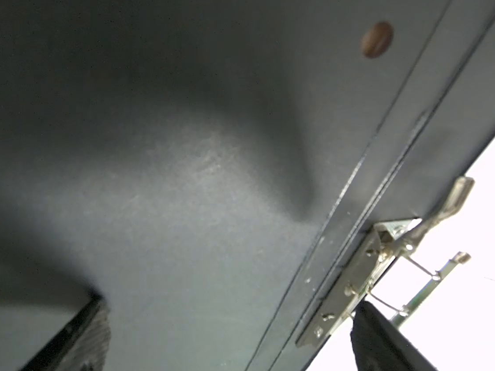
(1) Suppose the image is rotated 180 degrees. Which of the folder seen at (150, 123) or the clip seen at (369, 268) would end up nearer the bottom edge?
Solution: The folder.
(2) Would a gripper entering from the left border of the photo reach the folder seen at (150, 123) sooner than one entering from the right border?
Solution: Yes.
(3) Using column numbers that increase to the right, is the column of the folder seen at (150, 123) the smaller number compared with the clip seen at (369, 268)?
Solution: Yes.
